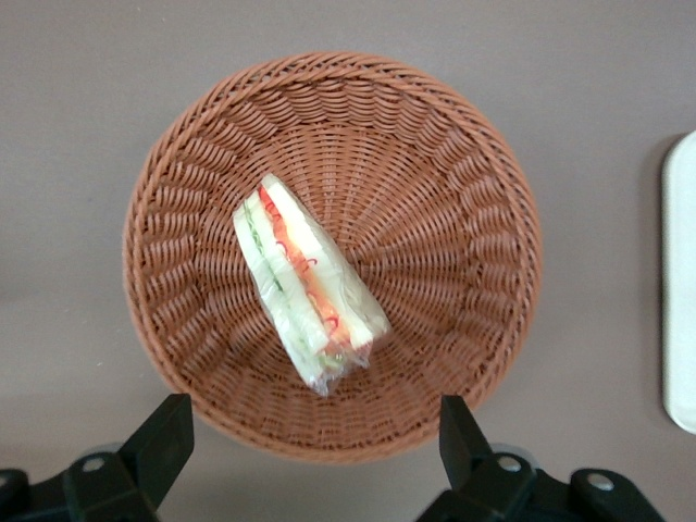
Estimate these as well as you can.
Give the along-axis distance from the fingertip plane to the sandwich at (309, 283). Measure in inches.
Still 3.7 in.
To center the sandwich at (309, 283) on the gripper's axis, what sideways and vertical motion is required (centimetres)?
Shift 1.2 cm left and 2.8 cm up.
